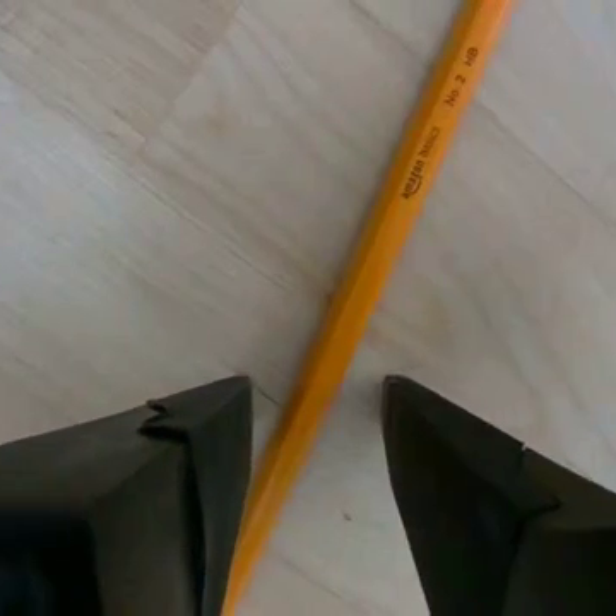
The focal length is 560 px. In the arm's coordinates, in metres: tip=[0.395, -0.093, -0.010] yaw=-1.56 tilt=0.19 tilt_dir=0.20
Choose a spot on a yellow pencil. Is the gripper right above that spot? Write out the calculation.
Yellow pencil: pixel (373, 281)
Where the gripper would land: (318, 410)
Gap right in the picture ≈ 0.009 m
Gap up in the picture ≈ 0.026 m
Picture right, in the arm's axes = (cos(yaw), sin(yaw)) = (cos(-1.56), sin(-1.56)) = (0.011, -1.000)
Picture up, in the arm's axes = (-sin(yaw), cos(yaw)) = (1.000, 0.011)
Move = gap right × picture right + gap up × picture up = 0.009 × (0.011, -1.000) + 0.026 × (1.000, 0.011) = (0.026, -0.009) m
Target = tip + move = (0.395, -0.093) + (0.026, -0.009) = (0.421, -0.102) m
Length of the move = √(0.026² + (-0.009)²) = 0.028 m
Lined up (within 0.02 m)? 0.028 ≥ 0.02, so no
